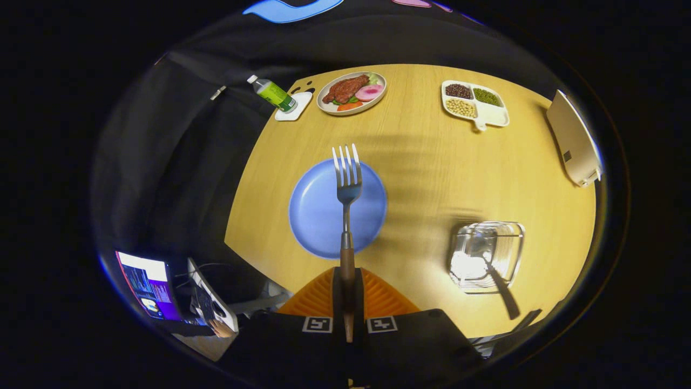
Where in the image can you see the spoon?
(499, 281)

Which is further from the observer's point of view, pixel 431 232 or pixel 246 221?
pixel 246 221

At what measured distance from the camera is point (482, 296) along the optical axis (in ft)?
0.61

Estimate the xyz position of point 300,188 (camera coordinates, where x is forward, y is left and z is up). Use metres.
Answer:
(0.360, 0.103, 0.032)

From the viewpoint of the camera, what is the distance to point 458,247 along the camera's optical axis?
208 mm

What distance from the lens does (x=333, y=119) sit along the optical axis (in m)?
0.41

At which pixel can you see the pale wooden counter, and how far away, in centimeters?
[421, 172], 29.2 centimeters

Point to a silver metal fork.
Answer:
[347,186]

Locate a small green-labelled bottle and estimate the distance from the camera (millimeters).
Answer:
(273, 93), 392 millimeters

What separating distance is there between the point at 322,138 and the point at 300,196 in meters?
0.17

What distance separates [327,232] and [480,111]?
0.43 m

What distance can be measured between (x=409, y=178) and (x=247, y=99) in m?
0.93

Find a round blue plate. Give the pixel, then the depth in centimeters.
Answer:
[323,214], 34.2 centimeters

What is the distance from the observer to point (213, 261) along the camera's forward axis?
2.523ft

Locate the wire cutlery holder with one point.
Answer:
(487,255)

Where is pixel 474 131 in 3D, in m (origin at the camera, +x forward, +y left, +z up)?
(0.262, -0.249, 0.163)

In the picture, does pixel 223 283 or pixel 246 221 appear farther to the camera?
pixel 223 283

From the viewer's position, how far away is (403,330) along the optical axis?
5.5cm

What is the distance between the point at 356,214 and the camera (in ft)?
1.03

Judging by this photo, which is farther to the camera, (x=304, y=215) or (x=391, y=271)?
(x=304, y=215)

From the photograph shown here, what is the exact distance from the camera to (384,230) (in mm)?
295

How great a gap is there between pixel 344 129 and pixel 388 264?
1.121 feet

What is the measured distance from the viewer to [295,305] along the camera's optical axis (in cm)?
8.2
